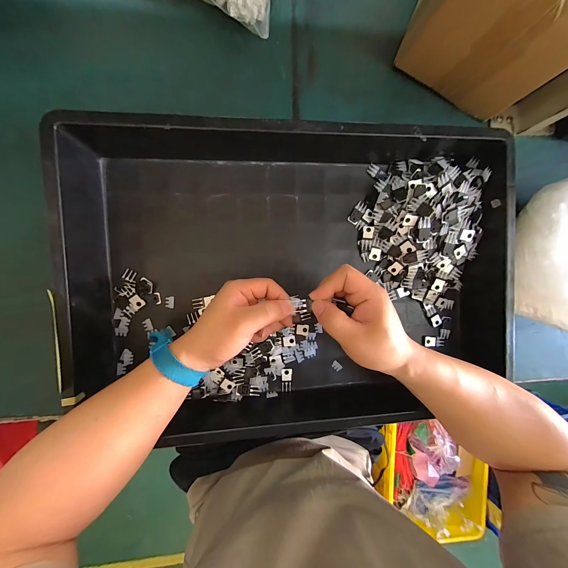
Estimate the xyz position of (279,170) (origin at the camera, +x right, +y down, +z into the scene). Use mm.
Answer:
(-6, -161, 341)

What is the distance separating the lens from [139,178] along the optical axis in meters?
0.319

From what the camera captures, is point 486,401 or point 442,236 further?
point 442,236

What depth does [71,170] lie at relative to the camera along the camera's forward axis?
0.883 ft

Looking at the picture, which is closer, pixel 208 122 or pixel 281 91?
pixel 208 122

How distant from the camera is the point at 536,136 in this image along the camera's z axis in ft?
1.314

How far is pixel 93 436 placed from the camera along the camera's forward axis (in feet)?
0.702

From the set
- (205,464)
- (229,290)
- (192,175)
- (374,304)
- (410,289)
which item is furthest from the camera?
(205,464)

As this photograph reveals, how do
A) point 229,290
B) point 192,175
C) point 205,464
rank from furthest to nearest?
1. point 205,464
2. point 192,175
3. point 229,290

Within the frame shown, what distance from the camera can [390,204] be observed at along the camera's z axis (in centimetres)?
34.1

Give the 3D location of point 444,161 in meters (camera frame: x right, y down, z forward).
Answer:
(0.227, -0.173, 0.342)

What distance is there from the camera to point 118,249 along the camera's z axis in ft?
1.052

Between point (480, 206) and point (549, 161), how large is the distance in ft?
0.704

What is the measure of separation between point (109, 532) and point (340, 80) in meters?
1.832

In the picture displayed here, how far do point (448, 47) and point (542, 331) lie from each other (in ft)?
1.496

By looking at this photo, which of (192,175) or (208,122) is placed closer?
(208,122)

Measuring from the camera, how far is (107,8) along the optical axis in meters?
0.319

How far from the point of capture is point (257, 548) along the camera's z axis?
0.230 metres

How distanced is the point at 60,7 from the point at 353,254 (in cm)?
50.4

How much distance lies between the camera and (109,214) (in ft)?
1.043

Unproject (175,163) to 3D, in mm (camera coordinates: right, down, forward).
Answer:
(-146, -161, 323)

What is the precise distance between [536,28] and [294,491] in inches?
23.18

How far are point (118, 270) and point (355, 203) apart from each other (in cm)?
34.3
